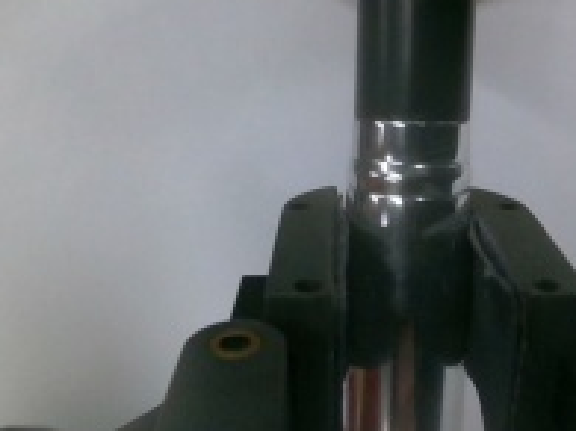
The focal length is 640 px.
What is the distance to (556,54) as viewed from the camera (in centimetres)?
23.4

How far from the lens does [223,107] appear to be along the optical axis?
256mm

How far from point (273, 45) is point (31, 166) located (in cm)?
10.8

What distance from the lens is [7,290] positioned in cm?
22.6

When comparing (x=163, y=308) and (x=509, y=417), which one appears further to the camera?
(x=163, y=308)

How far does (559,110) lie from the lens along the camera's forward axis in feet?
0.72

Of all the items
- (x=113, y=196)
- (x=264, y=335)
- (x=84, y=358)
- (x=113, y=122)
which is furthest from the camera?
(x=113, y=122)

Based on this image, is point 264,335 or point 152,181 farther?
point 152,181

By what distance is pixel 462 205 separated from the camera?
0.08m

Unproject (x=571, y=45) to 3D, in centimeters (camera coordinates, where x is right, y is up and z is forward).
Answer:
(10.8, 6.5, 23.5)

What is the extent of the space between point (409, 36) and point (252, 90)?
0.19m

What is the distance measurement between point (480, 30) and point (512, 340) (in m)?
0.21

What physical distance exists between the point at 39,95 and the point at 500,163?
0.19 meters

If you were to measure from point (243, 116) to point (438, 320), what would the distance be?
18.4cm

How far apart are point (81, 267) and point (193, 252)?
0.04 m

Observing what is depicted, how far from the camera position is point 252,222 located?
0.22m

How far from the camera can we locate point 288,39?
0.27 metres

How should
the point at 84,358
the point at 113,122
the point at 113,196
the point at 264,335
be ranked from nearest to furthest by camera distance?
the point at 264,335 < the point at 84,358 < the point at 113,196 < the point at 113,122

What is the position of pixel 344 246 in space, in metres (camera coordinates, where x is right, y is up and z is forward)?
(0.007, -0.004, 0.081)

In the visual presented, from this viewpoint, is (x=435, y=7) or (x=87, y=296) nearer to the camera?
(x=435, y=7)

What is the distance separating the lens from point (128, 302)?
213mm

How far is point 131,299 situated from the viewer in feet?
0.70

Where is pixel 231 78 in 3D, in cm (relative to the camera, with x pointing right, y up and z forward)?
(-2.2, 5.6, 26.4)
